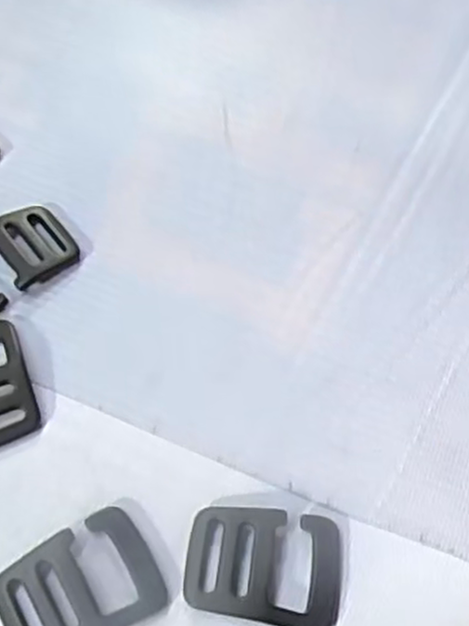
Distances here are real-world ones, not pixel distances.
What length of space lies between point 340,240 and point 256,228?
0.101ft

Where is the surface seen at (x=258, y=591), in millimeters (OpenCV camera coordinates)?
(7, 78, 200)

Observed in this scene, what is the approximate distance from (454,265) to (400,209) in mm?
30

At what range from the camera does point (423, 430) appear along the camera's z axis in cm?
23.1

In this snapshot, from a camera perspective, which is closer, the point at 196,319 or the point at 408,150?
the point at 196,319

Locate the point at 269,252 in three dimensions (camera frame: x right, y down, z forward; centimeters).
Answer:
(1.3, -2.2, 26.7)

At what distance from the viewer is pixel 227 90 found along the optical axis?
306 millimetres

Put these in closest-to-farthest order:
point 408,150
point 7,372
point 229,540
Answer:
point 229,540
point 7,372
point 408,150

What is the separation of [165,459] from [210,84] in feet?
0.535

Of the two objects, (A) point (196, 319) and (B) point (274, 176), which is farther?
(B) point (274, 176)

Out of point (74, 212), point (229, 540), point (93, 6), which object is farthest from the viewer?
point (93, 6)

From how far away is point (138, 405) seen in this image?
0.231 meters

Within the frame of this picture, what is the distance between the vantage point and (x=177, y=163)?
28.6 centimetres

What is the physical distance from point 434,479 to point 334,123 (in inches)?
5.92

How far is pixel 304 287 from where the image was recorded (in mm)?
259

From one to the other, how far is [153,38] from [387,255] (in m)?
0.141

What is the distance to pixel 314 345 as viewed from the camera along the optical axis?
0.246 m

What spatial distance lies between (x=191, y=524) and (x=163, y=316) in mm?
72

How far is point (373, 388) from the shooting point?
0.782 feet

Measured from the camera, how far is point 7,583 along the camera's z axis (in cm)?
19.6

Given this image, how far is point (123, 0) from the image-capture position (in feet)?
1.090

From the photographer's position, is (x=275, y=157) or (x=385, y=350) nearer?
(x=385, y=350)

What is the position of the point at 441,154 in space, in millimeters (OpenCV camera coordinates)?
(82, -62, 297)
